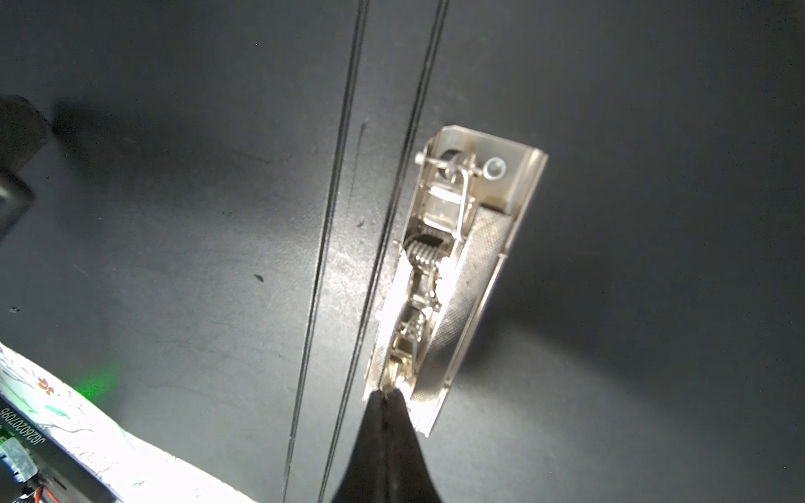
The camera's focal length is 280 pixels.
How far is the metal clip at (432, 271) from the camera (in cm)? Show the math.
True size ≈ 2.9 cm
Edge pixels: (397, 257), (488, 295)
Apparent size = √((488 − 397)² + (295 − 257)²) = 99 px
Depth = focal length × true size ÷ apparent size = 280 × 2.9 ÷ 99 = 8.2 cm
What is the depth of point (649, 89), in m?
0.062
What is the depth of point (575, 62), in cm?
6.4
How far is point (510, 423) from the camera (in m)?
0.097
